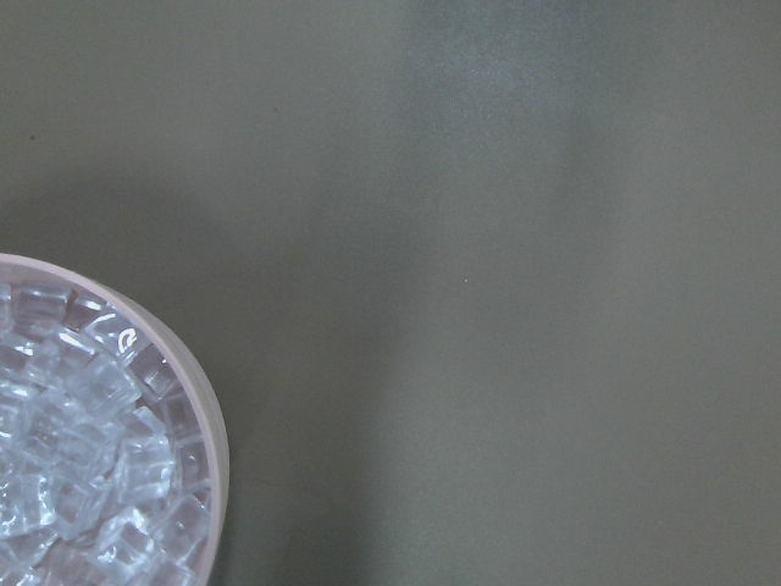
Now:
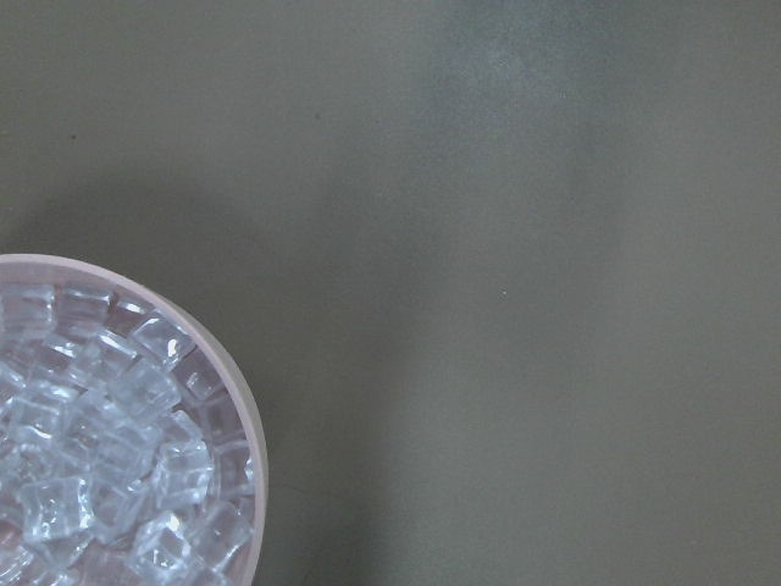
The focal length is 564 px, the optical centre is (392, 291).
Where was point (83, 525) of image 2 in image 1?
[43, 522]
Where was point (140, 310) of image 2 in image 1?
[99, 307]
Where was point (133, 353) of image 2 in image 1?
[92, 350]
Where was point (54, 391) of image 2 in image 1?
[14, 390]
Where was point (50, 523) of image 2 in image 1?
[10, 521]
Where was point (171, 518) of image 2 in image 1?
[133, 513]
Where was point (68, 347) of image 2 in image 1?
[29, 346]
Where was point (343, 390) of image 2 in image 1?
[308, 382]
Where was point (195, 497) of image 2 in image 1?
[159, 491]
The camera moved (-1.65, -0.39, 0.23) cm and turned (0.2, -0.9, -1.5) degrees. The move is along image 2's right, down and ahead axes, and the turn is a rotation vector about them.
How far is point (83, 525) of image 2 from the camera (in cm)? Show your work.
Match in image 1: (43, 522)
Lens distortion: small
With the camera's turn undone = (43, 522) rotated by (-0.2, 0.9, 1.5) degrees = (49, 513)
Parallax in x = 49 − 83 = -34 px
Pixels from centre = 49 − 392 = -343 px
Depth = (focal length × move right − pixels from centre × move ahead) ÷ parallax = (564 × (-1.65) − (-343) × 0.23) ÷ (-34) = (-930.6 − (-78.89)) ÷ (-34) = -851.71 ÷ (-34) = 25.1 cm
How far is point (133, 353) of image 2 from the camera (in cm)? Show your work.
Match in image 1: (92, 350)
Lens distortion: small
With the camera's turn undone = (92, 350) rotated by (-0.2, 0.9, 1.5) degrees = (102, 344)
Parallax in x = 102 − 133 = -31 px
Pixels from centre = 102 − 392 = -290 px
Depth = (focal length × move right − pixels from centre × move ahead) ÷ parallax = (564 × (-1.65) − (-290) × 0.23) ÷ (-31) = (-930.6 − (-66.7)) ÷ (-31) = -863.9 ÷ (-31) = 27.9 cm
